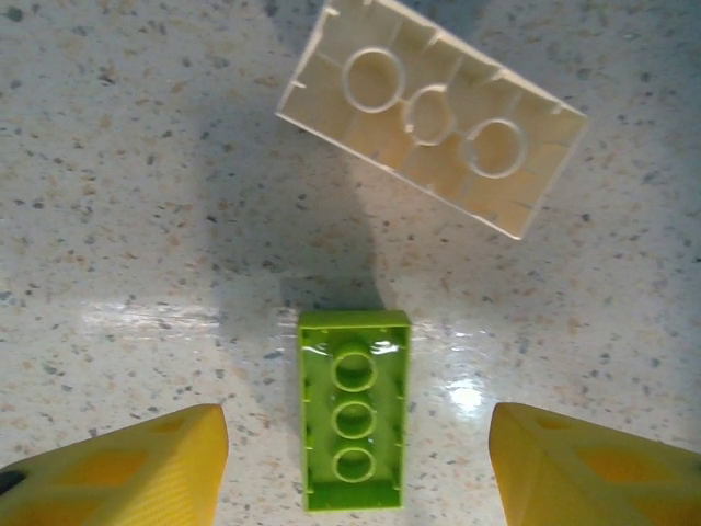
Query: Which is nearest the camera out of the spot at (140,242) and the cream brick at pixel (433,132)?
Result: cream brick at pixel (433,132)
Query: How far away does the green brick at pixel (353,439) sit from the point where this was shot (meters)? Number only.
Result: 0.129
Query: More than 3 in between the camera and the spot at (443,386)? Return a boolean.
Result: true
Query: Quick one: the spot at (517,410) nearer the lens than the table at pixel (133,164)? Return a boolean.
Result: true
